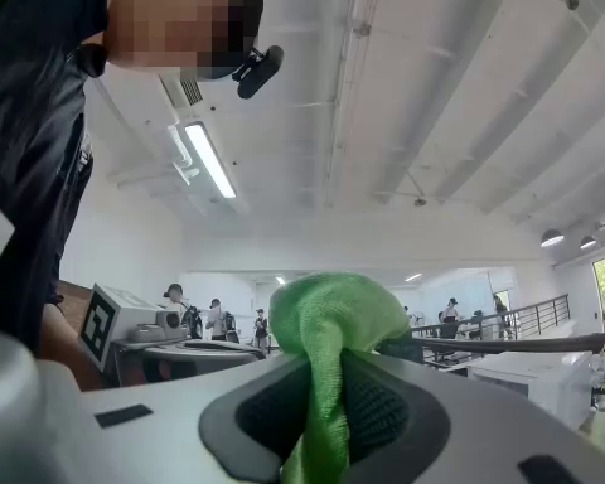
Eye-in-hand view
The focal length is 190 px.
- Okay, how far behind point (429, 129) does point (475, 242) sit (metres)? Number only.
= 1.20
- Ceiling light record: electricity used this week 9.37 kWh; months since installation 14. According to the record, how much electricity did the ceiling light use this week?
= 9.37 kWh
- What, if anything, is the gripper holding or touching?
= A green cloth
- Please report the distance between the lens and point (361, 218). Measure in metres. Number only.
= 3.57
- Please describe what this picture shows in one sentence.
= A wide-angle view from a gripper shows a green cloth in front of the camera in a bright white room with a sloping ceiling, with a person standing close by on the left and several others in the background.
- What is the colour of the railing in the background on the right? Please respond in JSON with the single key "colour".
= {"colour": "black"}
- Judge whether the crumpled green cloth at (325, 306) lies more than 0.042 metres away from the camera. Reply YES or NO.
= YES.
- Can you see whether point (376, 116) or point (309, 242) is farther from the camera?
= point (309, 242)
